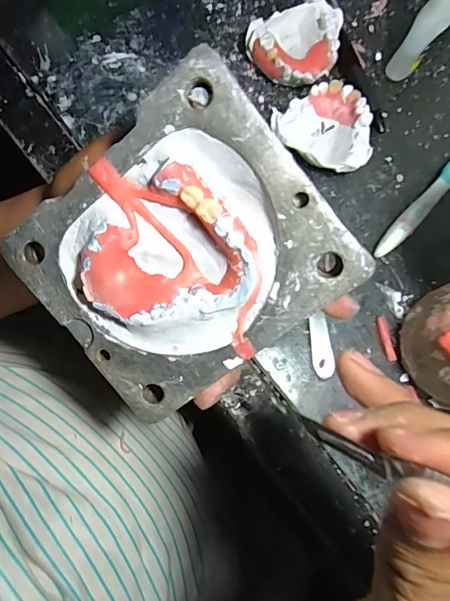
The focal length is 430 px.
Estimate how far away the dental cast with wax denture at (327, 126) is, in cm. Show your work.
Opposite edges: (270, 120), (372, 120)
True size ≈ 7.0 cm
Size in the image = 372 - 270 = 102 px
Depth = focal length · true size / size in the image = 430 · 7.0 / 102 = 29.5 cm
